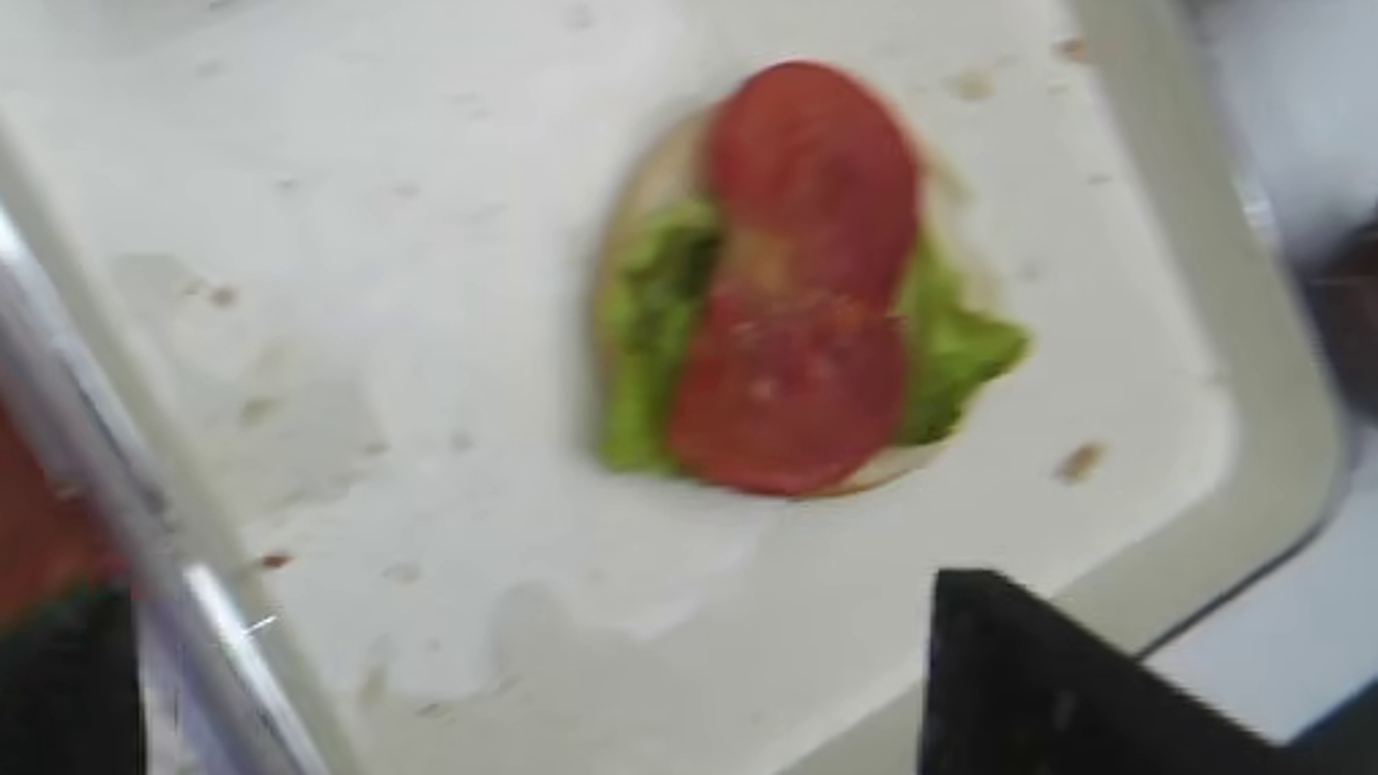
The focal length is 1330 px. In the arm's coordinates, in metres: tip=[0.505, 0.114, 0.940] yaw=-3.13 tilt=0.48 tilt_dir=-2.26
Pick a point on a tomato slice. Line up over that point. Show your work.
Tomato slice: at (811, 165)
Spot straight below the gripper: (276, 490)
Gap right in the image ≈ 0.103 m
Gap up in the image ≈ 0.065 m
Image right, in the arm's axes = (cos(yaw), sin(yaw)) = (cos(-3.13), sin(-3.13)) = (-1.000, -0.012)
Image up, in the arm's axes = (-sin(yaw), cos(yaw)) = (0.012, -1.000)
Move = gap right × image right + gap up × image up = 0.103 × (-1.000, -0.012) + 0.065 × (0.012, -1.000) = (-0.102, -0.066) m
New position = tip + move = (0.505, 0.114) + (-0.102, -0.066) = (0.403, 0.048) m
Length of the move = √((-0.102)² + (-0.066)²) = 0.121 m
Lined up before the move (within 0.02 m)? 0.121 ≥ 0.02, so no
